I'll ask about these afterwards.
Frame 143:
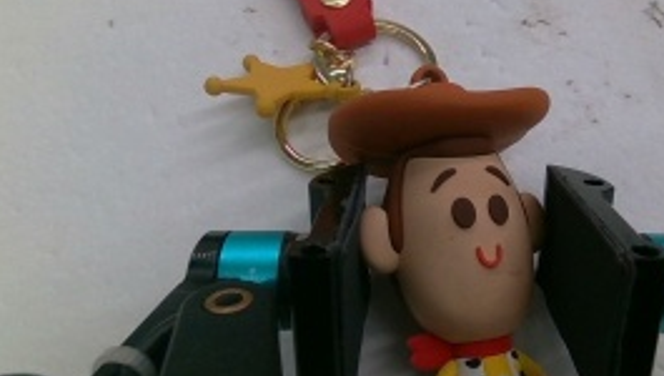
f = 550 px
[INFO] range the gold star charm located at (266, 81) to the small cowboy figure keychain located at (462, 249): 0.069 meters
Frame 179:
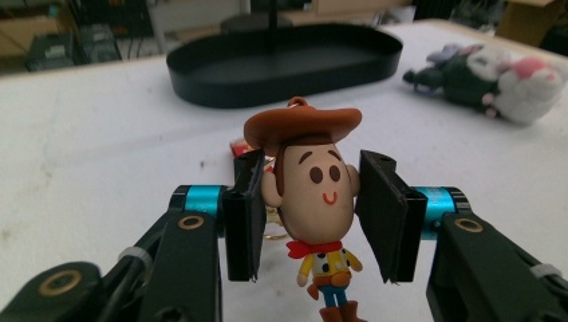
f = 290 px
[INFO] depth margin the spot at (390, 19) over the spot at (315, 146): 2.140 meters
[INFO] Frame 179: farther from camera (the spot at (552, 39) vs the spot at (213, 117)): the spot at (552, 39)
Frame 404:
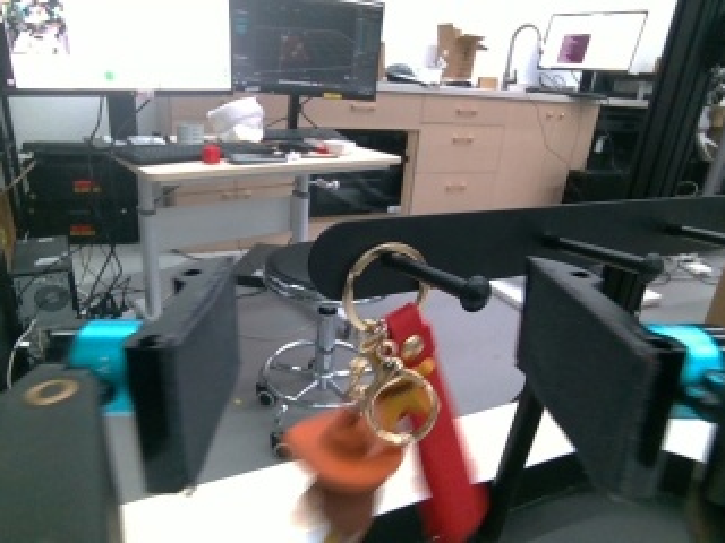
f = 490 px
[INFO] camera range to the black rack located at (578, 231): 0.181 meters
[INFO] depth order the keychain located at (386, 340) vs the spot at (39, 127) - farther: the spot at (39, 127)
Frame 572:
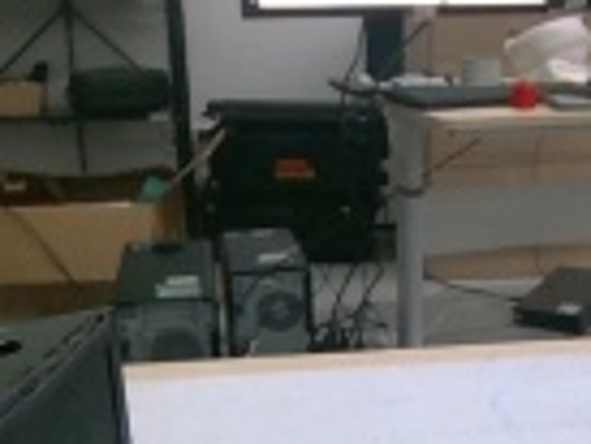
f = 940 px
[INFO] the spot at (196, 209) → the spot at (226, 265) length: 1.180 meters
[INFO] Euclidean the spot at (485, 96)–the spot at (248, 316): 0.600 meters
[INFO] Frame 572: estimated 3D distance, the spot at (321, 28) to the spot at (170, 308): 1.803 meters
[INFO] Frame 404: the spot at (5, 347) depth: 1.164 meters
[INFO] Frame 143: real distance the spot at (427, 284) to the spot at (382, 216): 0.012 meters
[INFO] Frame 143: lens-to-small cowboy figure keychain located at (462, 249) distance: 0.076 meters
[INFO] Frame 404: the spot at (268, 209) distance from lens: 1.828 meters
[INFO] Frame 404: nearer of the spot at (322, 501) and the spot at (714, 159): the spot at (322, 501)
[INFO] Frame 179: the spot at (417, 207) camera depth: 0.071 meters
